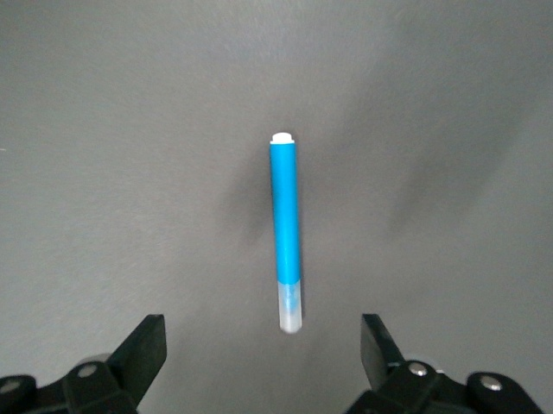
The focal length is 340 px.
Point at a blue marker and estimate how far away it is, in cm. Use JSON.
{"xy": [285, 229], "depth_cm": 21.5}
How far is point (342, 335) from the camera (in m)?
0.242
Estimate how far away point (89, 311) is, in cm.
22.3
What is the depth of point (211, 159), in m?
0.212
